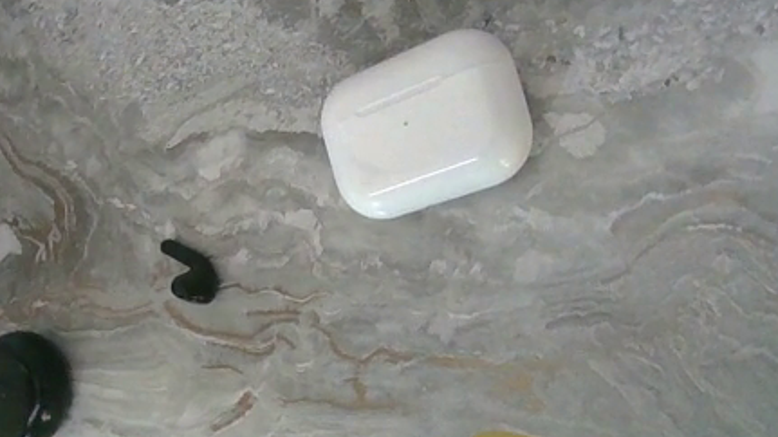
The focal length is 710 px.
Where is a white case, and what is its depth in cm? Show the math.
Position in the image: (425, 121)
Edges: (329, 156), (522, 92)
Size in pixels = √((522 − 329)² + (156 − 92)²) = 203 px
True size ≈ 5.7 cm
Distance from the camera = focal length × true size / size in pixels = 710 × 5.7 / 203 = 19.9 cm
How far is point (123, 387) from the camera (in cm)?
28.3
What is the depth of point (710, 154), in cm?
17.3
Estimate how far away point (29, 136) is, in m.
0.322
